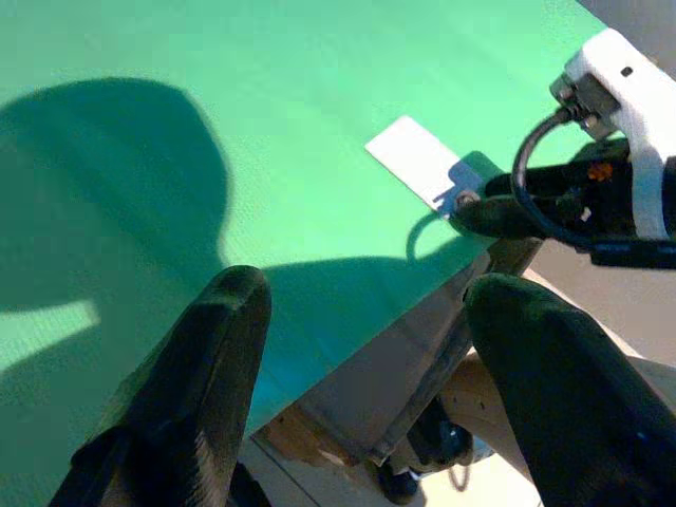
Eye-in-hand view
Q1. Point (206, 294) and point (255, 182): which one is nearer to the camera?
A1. point (206, 294)

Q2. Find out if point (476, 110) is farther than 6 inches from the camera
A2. yes

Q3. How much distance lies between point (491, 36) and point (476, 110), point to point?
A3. about 3.9 inches

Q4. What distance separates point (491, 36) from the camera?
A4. about 15.4 inches

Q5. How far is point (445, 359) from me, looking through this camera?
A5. about 10.3 inches

